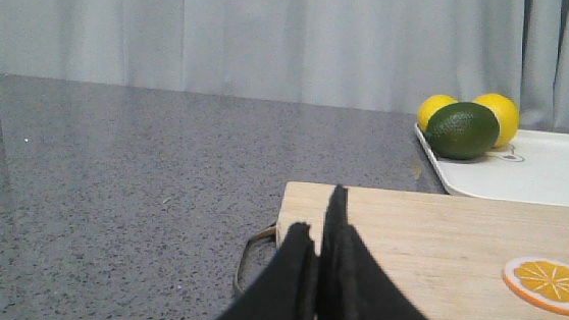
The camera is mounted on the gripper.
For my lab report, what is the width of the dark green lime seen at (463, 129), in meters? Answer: 0.080m
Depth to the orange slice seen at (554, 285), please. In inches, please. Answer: 11.8in
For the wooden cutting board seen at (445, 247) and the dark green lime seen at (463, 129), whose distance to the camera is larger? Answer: The dark green lime
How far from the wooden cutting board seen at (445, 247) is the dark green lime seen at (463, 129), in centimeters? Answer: 23.4cm
